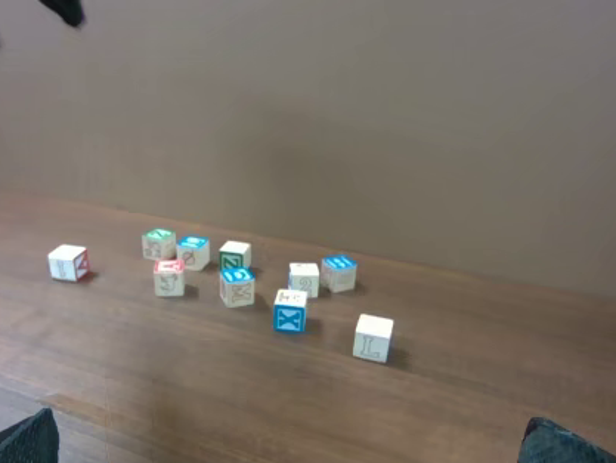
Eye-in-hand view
Q1. For alignment with the picture cube @ (374, 327), is a rightward move of the end effector required? Write 1 for yes and 0 for no.
A1. 1

Q2. How far is the picture cube @ (374, 327) from where the picture was taken? Reply in plain English.
A2. Somewhere near 42.9 centimetres.

Q3. The whitish double block @ (237, 287) left of the gripper? Write 1 for yes and 0 for no.
A3. 1

Q4. Approach-axis distance from fingertips to the whitish double block @ (237, 287), please. Reply in plain English.
A4. Around 36.7 centimetres to go.

